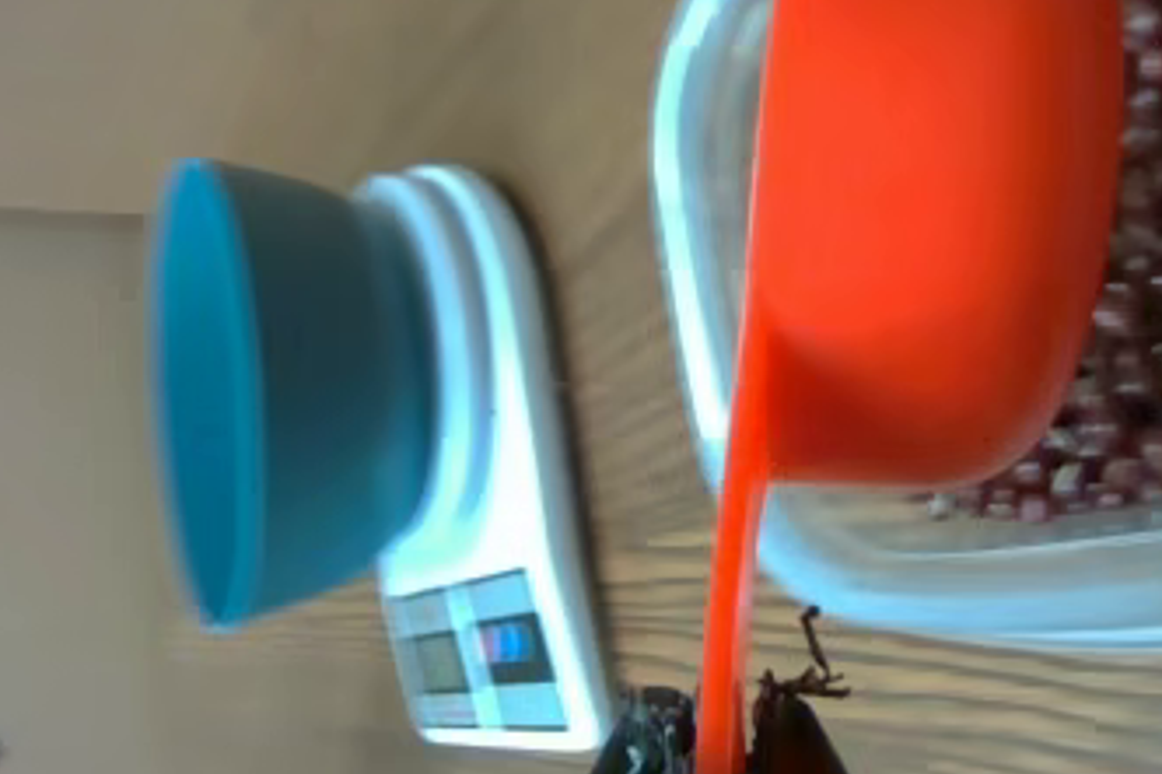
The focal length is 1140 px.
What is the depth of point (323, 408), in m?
0.35
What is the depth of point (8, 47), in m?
0.71
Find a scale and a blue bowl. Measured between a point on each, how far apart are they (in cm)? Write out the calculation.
Scale: pixel (484, 579), depth ≈ 40.4 cm
Blue bowl: pixel (288, 302), depth ≈ 34.5 cm
Difference across the image ≈ 10.7 cm
Depth difference = 40.4 - 34.5 = 5.9 cm
Distance = √(difference across the image² + depth difference²) = √(10.7² + 5.9²) = 12.2 cm
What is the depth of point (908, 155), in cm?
9.0
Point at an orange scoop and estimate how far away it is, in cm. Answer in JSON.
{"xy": [943, 96], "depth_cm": 9.0}
